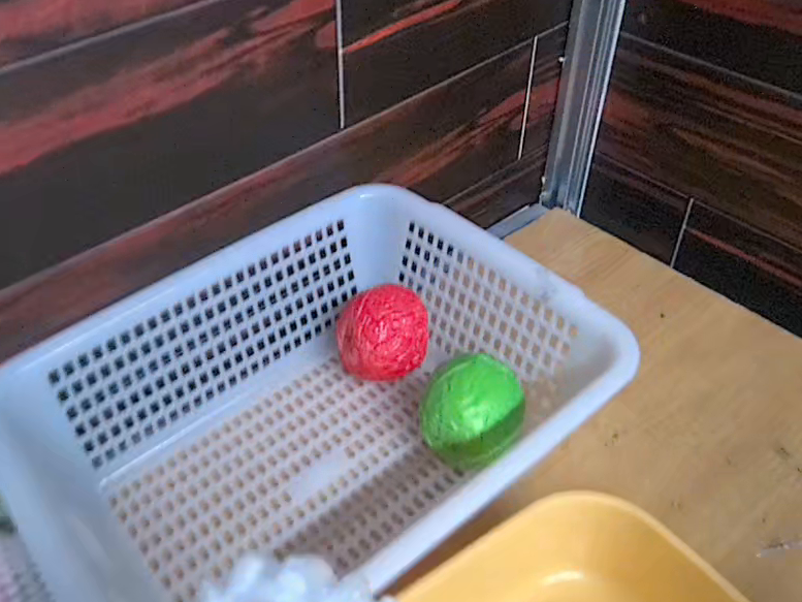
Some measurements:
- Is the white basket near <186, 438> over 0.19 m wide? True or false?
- true
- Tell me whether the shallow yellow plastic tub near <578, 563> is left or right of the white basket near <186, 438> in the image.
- right
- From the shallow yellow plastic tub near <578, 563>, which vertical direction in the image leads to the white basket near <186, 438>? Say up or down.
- up
